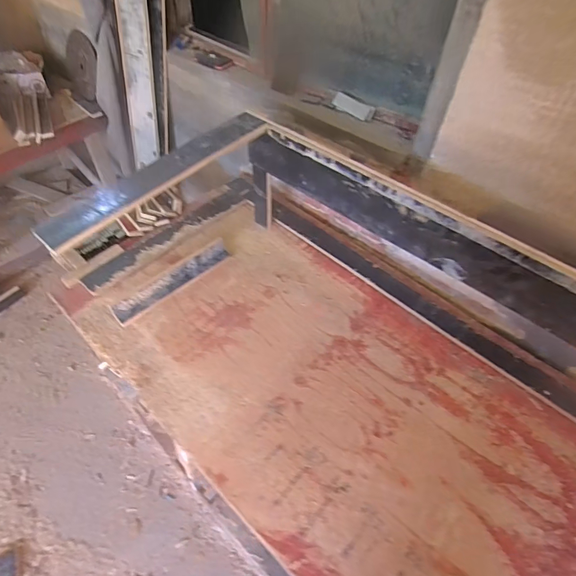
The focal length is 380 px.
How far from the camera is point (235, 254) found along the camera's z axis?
1.203 meters

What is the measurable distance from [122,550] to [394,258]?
1.331 meters

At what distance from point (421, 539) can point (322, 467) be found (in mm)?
231

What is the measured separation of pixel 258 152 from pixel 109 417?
120.6cm

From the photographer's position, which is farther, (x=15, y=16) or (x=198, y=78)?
(x=15, y=16)

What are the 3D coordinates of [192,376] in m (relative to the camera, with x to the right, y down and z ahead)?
(-0.240, 0.223, 0.945)

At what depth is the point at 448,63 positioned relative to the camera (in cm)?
78.8

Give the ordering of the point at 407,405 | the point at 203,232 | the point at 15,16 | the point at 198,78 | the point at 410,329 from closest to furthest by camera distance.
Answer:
the point at 407,405 → the point at 410,329 → the point at 203,232 → the point at 198,78 → the point at 15,16

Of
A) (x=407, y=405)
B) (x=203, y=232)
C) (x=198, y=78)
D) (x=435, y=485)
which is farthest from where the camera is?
(x=198, y=78)

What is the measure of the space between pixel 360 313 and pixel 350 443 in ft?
1.188

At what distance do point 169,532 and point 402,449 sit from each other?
937mm

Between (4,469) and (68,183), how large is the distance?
1.546 m

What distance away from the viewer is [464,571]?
2.349ft

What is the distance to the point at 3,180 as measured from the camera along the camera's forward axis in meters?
2.097

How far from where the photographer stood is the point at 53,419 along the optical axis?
1538 mm

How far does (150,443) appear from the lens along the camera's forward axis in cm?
148.3

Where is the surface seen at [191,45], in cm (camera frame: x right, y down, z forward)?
(-35.2, -88.8, 137.9)

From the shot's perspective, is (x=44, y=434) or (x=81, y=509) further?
(x=44, y=434)

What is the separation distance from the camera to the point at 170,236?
1.264 m

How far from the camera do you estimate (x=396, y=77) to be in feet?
3.309

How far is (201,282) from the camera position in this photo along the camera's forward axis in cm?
113.3

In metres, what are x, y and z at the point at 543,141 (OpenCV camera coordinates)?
(0.507, -0.291, 0.746)

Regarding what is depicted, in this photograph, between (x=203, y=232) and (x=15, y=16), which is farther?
(x=15, y=16)
